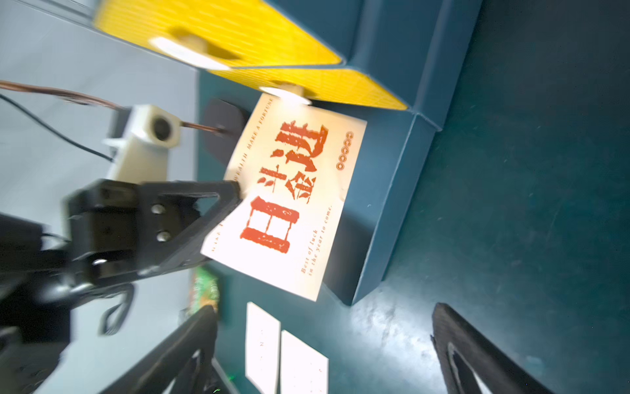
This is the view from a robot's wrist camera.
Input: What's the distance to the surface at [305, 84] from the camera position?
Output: Approx. 16.8 cm.
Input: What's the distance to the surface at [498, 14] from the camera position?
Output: Approx. 19.0 cm.
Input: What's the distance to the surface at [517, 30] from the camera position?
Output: Approx. 18.1 cm.
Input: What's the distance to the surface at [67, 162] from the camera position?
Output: Approx. 50.9 cm.
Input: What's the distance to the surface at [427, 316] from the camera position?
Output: Approx. 22.5 cm.
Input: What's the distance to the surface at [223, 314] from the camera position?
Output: Approx. 53.7 cm.
